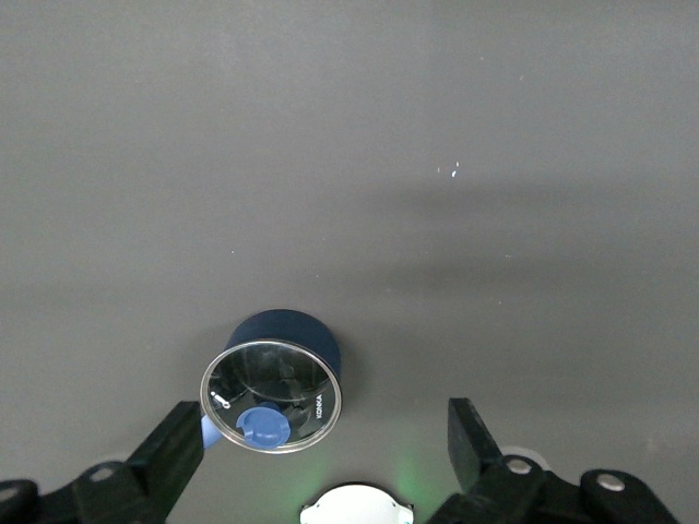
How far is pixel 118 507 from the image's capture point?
0.289 feet

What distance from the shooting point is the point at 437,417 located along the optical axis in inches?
24.88

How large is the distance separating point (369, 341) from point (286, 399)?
13.4 centimetres

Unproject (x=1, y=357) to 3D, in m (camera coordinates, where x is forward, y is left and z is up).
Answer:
(0.604, 0.505, -0.131)

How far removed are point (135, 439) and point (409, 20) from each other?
2.291ft

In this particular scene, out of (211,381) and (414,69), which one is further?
(211,381)

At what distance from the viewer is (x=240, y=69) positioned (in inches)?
17.69

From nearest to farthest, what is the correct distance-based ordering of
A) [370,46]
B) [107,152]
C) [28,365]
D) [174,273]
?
[370,46] < [107,152] < [174,273] < [28,365]

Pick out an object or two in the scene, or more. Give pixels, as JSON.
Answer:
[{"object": "blue saucepan", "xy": [279, 376]}]

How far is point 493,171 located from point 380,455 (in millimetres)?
460

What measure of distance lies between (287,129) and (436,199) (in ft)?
0.62

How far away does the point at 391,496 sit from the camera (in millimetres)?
698

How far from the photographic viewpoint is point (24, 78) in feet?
1.50

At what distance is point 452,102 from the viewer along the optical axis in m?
0.46

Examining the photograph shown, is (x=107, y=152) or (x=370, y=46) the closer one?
(x=370, y=46)

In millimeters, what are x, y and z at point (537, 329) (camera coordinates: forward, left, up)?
(569, -250, -84)

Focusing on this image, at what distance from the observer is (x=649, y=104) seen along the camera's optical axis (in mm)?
455

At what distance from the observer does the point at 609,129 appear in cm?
46.6
